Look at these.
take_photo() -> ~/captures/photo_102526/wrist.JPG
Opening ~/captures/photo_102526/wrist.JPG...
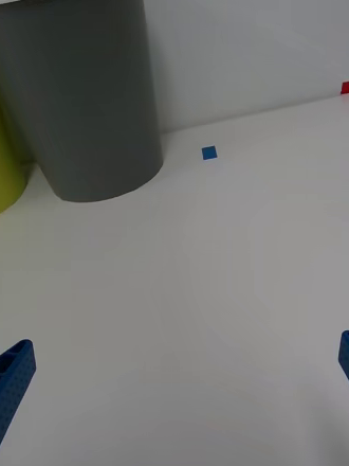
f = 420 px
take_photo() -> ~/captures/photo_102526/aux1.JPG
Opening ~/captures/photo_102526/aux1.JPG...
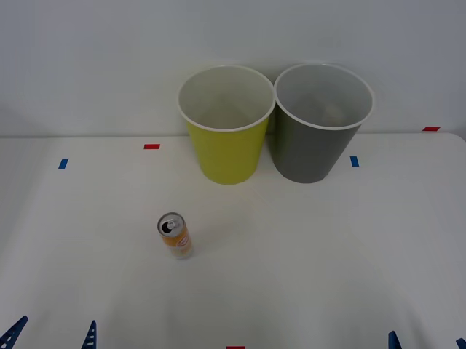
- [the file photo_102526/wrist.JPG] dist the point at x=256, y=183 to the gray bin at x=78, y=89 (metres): 0.22
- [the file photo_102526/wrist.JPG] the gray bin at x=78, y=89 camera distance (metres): 0.45
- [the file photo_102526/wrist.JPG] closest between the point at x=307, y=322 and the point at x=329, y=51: point at x=307, y=322
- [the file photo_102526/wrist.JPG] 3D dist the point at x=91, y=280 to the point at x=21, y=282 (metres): 0.08
